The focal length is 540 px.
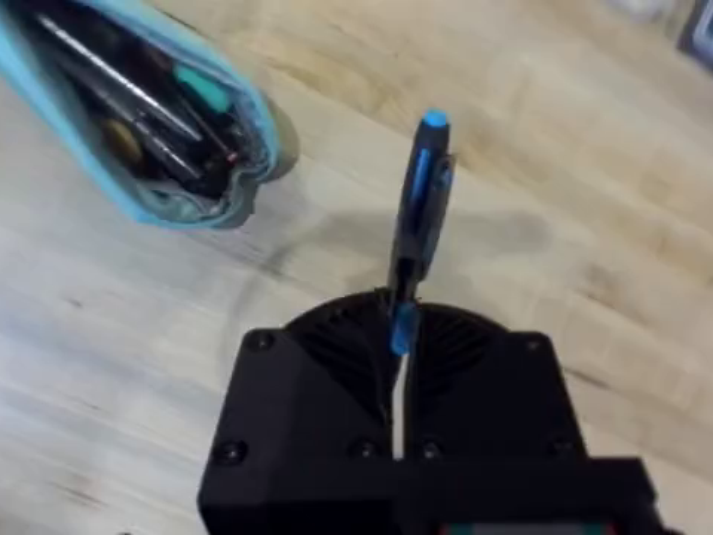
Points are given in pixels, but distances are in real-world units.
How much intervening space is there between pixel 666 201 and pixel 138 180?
395 millimetres

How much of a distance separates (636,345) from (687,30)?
0.256 metres

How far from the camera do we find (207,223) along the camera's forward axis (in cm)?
34.0

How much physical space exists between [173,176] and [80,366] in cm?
15.3

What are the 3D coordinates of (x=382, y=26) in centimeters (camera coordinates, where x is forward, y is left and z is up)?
(39.7, -1.9, 17.8)

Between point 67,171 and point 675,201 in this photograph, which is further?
point 675,201

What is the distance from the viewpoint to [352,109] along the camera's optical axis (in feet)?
1.314

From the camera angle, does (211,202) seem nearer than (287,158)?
Yes

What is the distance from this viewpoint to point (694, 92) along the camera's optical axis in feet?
1.381

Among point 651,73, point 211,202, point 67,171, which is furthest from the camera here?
point 651,73

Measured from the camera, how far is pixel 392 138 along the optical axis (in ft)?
1.328

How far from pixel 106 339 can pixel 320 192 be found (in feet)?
0.604

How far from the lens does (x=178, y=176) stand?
364mm

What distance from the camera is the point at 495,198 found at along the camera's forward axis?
41.5 cm

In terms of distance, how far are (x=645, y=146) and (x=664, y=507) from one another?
1.000 ft

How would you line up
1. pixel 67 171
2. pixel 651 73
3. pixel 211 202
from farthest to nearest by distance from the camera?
pixel 651 73
pixel 67 171
pixel 211 202

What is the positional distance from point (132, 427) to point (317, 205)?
0.208 m

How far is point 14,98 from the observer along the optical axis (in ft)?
1.249

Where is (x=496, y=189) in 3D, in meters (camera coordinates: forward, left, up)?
(0.415, -0.109, 0.061)

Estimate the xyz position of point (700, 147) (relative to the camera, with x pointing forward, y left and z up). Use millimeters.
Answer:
(425, -281, 98)

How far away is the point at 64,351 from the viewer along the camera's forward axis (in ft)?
1.302

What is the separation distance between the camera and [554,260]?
0.423 meters

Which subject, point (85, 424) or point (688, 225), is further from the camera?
point (688, 225)
